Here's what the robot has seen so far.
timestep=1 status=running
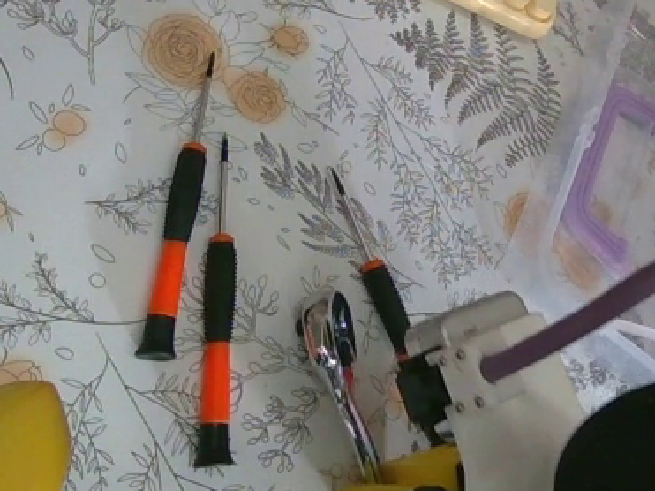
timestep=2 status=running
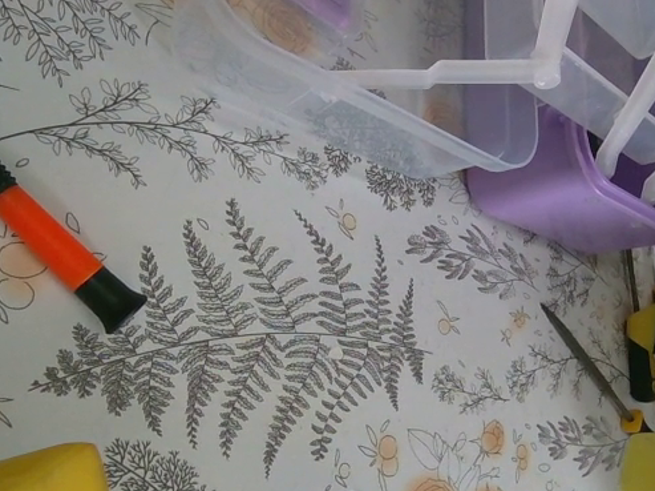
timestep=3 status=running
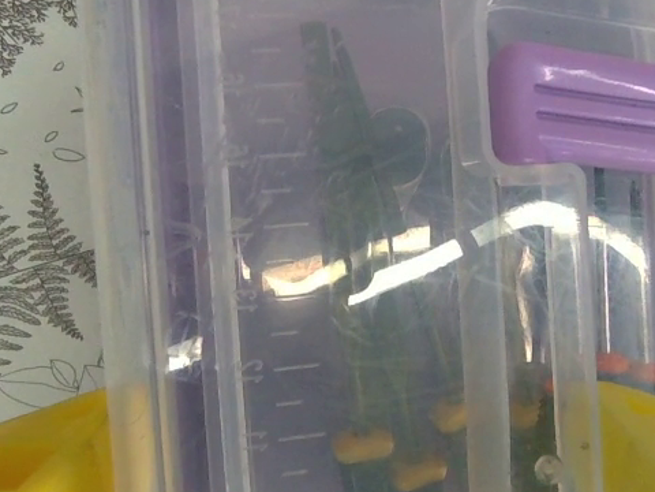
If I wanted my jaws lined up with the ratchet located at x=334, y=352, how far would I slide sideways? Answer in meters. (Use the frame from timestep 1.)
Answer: Left by 0.030 meters
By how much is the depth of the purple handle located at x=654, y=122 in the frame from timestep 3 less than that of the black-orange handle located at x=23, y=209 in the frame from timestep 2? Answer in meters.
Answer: 0.029 meters
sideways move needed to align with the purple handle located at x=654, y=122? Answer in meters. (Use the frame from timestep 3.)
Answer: Right by 0.063 meters
